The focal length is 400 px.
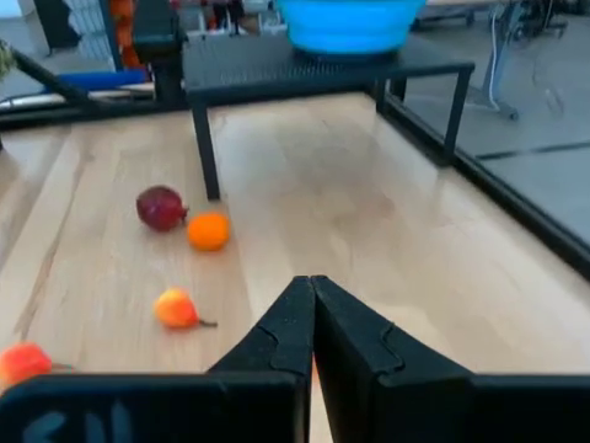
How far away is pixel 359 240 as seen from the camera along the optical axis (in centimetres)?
41.8

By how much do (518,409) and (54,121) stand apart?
0.786 meters

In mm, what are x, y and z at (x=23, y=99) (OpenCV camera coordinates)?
(-510, -230, 710)

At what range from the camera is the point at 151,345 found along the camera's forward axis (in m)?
0.309

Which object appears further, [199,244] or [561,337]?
[199,244]

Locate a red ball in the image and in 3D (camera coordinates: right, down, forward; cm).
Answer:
[161,206], at (-14.0, -1.6, 40.8)

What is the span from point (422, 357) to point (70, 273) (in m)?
0.392

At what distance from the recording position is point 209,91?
0.398 meters

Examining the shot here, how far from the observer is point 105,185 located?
505mm

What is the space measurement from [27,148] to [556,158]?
2616 millimetres

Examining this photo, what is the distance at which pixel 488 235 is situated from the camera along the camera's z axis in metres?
0.424

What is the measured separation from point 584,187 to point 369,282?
224.1cm

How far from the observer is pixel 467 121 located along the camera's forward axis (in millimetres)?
2799

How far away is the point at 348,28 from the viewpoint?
42.4 centimetres

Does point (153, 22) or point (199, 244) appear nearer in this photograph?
point (199, 244)

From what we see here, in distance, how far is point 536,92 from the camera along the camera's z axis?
3.227 metres

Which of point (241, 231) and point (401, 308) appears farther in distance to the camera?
point (241, 231)

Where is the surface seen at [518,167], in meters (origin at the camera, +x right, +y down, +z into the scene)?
(1.230, -0.295, 2.271)
